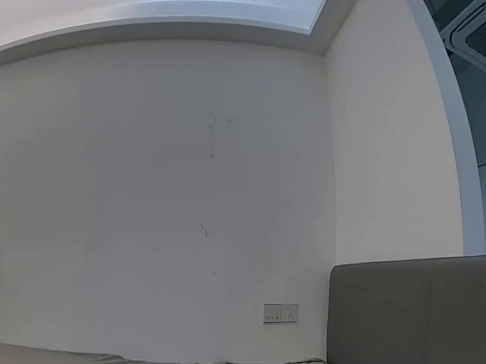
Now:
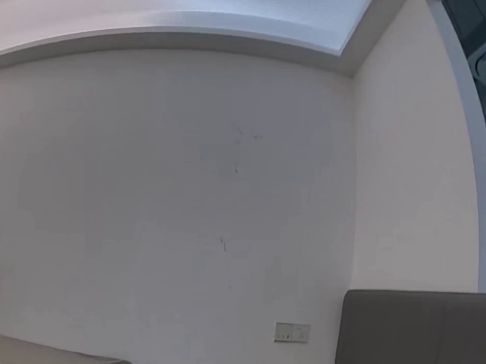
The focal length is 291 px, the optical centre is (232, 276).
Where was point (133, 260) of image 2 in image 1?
[115, 254]
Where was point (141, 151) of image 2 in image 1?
[116, 144]
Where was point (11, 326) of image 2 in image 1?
[0, 332]
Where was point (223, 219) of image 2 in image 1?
[202, 205]
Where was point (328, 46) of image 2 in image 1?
[297, 26]
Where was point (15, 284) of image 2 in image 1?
[1, 290]
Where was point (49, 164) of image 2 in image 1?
[26, 166]
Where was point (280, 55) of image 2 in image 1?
[249, 38]
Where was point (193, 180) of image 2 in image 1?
[169, 169]
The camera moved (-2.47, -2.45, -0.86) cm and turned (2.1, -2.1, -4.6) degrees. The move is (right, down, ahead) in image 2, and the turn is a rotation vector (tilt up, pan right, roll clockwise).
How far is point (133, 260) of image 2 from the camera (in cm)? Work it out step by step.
Same point in image 1: (115, 254)
Lens distortion: too large to triangulate
Estimated depth ≈ 139.2 cm
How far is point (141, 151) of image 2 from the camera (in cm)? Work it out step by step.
Same point in image 1: (116, 144)
Lens distortion: too large to triangulate
Estimated depth ≈ 141.0 cm
